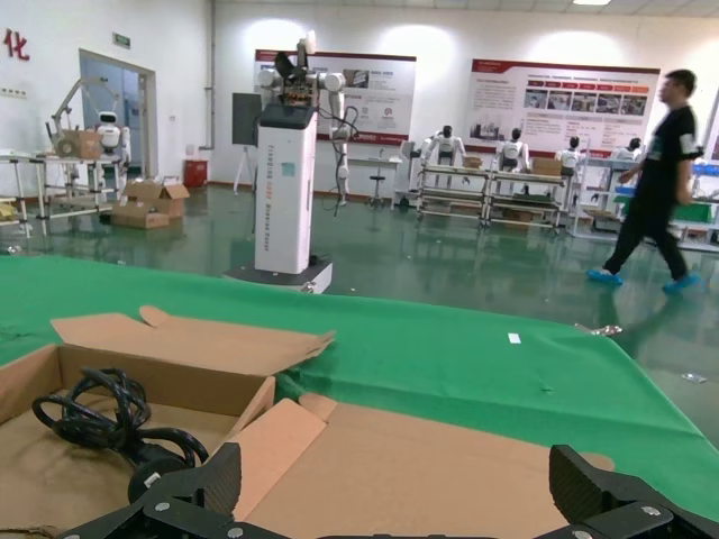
[INFO] the spot at <593, 310> depth from viewpoint: 10.8 ft
[INFO] dist the spot at <651, 54> to the spot at <166, 313>: 24.1 ft
[INFO] depth of the spot at <651, 54>: 19.3 ft
[INFO] estimated 3D distance, the spot at <409, 164> to the spot at <478, 291>: 11.1 ft
[INFO] depth reading for the spot at <166, 313>: 2.3 ft
[INFO] the spot at <478, 291> depth from viewpoint: 11.6 ft
